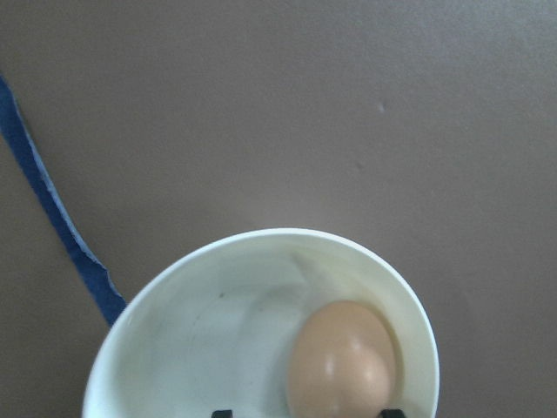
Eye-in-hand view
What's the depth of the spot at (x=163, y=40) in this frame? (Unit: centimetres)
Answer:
15.9 centimetres.
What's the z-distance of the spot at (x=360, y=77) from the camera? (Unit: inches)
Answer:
7.1 inches.
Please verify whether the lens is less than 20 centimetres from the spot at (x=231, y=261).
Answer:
Yes.
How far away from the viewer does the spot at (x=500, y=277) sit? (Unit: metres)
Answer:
0.206 metres.
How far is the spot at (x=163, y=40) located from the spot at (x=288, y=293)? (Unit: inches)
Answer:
4.5 inches.
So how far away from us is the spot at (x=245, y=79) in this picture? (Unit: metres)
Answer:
0.168 metres.
